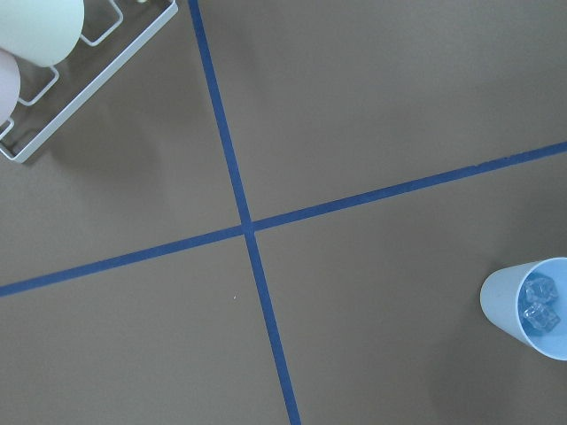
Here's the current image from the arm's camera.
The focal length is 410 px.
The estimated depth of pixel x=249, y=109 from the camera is 416 mm.
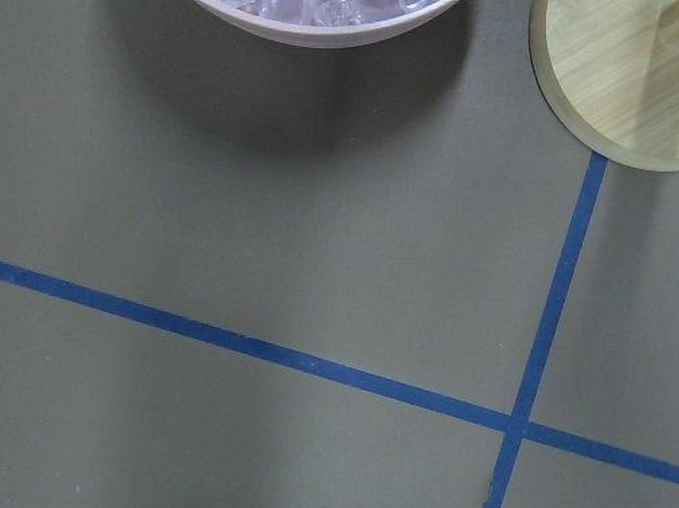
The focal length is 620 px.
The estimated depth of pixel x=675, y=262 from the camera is 348 mm.
